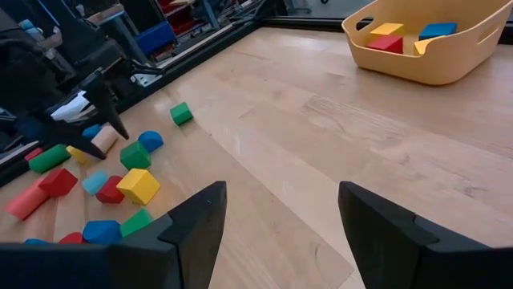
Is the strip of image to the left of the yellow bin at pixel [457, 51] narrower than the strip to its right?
No
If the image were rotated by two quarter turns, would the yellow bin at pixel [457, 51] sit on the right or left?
Left
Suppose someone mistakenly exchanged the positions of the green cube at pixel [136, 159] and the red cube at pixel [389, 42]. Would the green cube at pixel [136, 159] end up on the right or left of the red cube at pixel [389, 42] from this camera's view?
Right
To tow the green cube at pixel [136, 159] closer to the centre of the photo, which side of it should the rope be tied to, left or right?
Right
